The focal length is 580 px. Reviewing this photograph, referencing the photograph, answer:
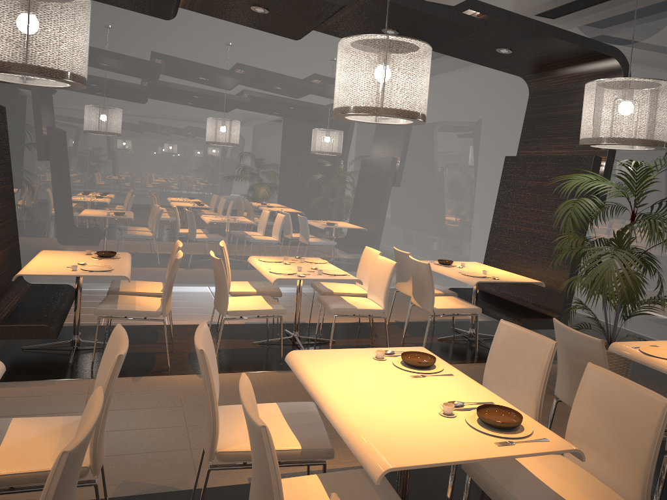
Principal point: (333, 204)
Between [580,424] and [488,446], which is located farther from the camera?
[580,424]

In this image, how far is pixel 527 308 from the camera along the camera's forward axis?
19.2 ft

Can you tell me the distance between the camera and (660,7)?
6476mm

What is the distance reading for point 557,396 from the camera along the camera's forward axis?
333 cm

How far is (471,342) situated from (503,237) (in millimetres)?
1313

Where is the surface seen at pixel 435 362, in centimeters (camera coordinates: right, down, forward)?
(48, 74, 272)

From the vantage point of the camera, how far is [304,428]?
2.55 m

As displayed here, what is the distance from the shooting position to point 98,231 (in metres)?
6.88

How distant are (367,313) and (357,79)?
2.23 m

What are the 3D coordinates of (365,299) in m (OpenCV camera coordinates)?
(0.29, 0.89, 5.36)

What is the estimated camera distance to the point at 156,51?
6941mm

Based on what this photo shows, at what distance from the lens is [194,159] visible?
23.6 ft

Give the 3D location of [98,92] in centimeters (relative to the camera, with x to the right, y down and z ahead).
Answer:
(-277, -132, 677)

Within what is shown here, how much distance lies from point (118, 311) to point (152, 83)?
11.5ft

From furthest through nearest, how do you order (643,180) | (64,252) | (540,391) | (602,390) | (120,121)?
(120,121) → (64,252) → (643,180) → (540,391) → (602,390)

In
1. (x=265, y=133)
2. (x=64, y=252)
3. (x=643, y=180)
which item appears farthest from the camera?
(x=265, y=133)

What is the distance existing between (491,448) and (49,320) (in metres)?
3.41

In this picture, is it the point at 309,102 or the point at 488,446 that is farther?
the point at 309,102

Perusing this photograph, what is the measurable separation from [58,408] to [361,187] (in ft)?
16.5

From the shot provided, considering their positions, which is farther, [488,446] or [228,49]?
[228,49]

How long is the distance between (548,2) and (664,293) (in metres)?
3.68

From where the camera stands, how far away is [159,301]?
185 inches

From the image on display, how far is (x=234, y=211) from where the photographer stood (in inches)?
291
